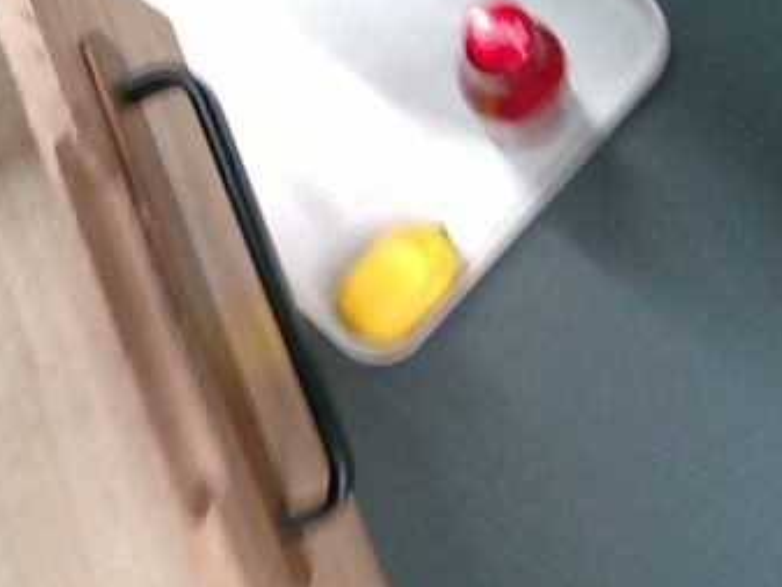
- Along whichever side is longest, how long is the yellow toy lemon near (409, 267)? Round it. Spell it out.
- Eight centimetres
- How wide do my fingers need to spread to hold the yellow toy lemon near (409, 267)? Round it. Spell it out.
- Five centimetres
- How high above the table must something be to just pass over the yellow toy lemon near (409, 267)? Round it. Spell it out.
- Four centimetres
